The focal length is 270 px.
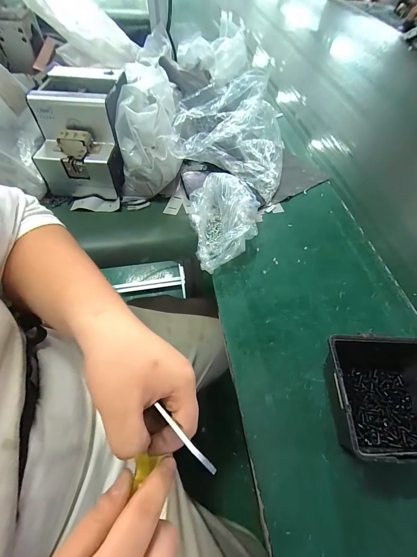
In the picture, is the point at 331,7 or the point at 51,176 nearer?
the point at 51,176

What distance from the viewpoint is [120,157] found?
1.506 feet

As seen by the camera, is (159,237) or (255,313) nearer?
(255,313)

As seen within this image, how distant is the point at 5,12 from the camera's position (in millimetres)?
493

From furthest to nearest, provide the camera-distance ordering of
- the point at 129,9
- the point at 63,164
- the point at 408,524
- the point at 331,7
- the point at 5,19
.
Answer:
the point at 331,7, the point at 129,9, the point at 5,19, the point at 63,164, the point at 408,524

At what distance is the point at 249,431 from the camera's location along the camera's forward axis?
0.978 ft

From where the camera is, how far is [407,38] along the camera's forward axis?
1203 millimetres

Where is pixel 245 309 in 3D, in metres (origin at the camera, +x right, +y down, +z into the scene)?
(0.053, 0.044, 0.382)

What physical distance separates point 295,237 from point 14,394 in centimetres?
44.0

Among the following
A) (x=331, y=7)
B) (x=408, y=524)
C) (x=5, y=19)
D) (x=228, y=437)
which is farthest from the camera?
(x=331, y=7)

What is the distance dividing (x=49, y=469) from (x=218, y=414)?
2.636 ft

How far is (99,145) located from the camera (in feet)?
1.49

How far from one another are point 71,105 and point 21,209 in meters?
0.22

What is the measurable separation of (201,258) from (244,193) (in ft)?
0.42

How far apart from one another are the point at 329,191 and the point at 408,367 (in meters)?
0.36

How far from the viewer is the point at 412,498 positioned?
273 millimetres

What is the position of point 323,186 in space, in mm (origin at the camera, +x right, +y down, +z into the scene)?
(239, -189, 549)

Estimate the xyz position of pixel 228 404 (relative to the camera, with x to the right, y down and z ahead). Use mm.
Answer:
(71, 454, 960)

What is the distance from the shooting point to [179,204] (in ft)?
1.60

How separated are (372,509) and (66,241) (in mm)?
425

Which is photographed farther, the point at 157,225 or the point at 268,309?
the point at 157,225

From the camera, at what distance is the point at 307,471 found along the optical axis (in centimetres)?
27.6

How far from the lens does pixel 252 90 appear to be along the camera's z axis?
467 millimetres
